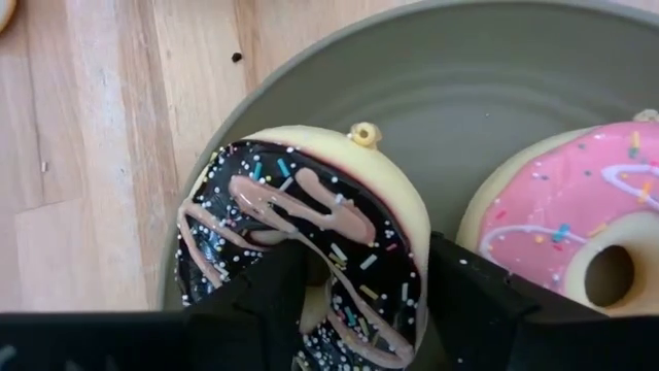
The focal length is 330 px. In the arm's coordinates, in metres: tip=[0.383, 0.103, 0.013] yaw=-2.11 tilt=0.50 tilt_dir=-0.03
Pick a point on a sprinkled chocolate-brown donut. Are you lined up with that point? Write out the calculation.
Sprinkled chocolate-brown donut: pixel (308, 223)
Spot straight below the gripper: (363, 244)
Offset right in the image ≈ -0.009 m
Offset up in the image ≈ 0.007 m
Image right, in the arm's axes = (cos(yaw), sin(yaw)) = (cos(-2.11), sin(-2.11)) = (-0.513, -0.858)
Image up, in the arm's axes = (-sin(yaw), cos(yaw)) = (0.858, -0.513)
Move = offset right × image right + offset up × image up = -0.009 × (-0.513, -0.858) + 0.007 × (0.858, -0.513) = (0.011, 0.004) m
Target = tip + move = (0.383, 0.103) + (0.011, 0.004) = (0.394, 0.107) m
Length of the move = √(0.011² + 0.004²) = 0.012 m
Lined up (within 0.02 m)? 0.012 < 0.02, so yes
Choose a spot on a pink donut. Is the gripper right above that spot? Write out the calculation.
Pink donut: pixel (577, 223)
Spot straight below the gripper: (363, 244)
Offset right in the image ≈ 0.056 m
Offset up in the image ≈ 0.008 m
Image right, in the arm's axes = (cos(yaw), sin(yaw)) = (cos(-2.11), sin(-2.11)) = (-0.513, -0.858)
Image up, in the arm's axes = (-sin(yaw), cos(yaw)) = (0.858, -0.513)
Move = offset right × image right + offset up × image up = 0.056 × (-0.513, -0.858) + 0.008 × (0.858, -0.513) = (-0.022, -0.052) m
Target = tip + move = (0.383, 0.103) + (-0.022, -0.052) = (0.361, 0.051) m
Length of the move = √((-0.022)² + (-0.052)²) = 0.056 m
Lined up (within 0.02 m)? 0.056 ≥ 0.02, so no
